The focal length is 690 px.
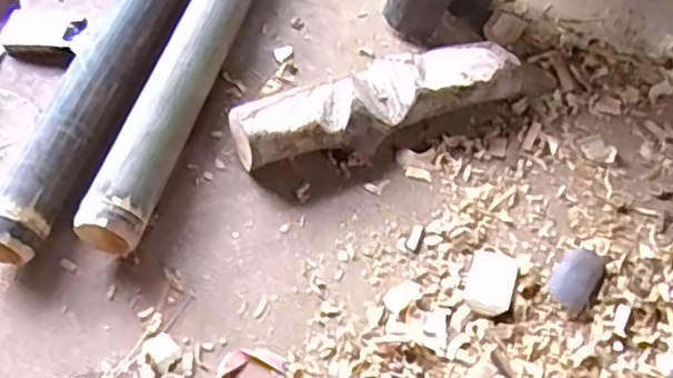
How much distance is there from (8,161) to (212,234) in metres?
0.252

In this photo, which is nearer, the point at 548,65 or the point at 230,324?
the point at 230,324

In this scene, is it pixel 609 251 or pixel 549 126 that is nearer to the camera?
pixel 609 251

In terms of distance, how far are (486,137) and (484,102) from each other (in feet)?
0.158

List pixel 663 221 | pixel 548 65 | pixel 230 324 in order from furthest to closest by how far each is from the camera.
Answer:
1. pixel 548 65
2. pixel 663 221
3. pixel 230 324

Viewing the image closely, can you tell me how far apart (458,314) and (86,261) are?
1.231 feet

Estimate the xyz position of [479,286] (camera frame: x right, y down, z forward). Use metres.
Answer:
(0.143, 0.097, 0.697)

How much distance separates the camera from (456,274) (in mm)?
706

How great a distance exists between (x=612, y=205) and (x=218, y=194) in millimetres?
428

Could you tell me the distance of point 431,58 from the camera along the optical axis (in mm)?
782

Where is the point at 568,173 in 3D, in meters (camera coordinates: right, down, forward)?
(0.259, -0.017, 0.777)

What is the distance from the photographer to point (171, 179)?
2.457 ft

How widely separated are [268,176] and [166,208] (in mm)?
114

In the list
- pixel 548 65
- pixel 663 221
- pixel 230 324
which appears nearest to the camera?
pixel 230 324

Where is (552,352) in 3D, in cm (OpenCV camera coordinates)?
(20.6, 15.7, 66.4)

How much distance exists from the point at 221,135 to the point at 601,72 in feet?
1.524

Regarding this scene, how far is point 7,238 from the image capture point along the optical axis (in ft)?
2.150

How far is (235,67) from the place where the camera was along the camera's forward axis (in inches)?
33.22

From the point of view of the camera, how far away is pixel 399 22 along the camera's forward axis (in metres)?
0.868

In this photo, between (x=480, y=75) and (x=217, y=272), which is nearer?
(x=217, y=272)

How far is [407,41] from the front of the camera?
0.882 metres

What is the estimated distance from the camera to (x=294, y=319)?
0.677 metres

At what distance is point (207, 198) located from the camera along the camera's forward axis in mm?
744
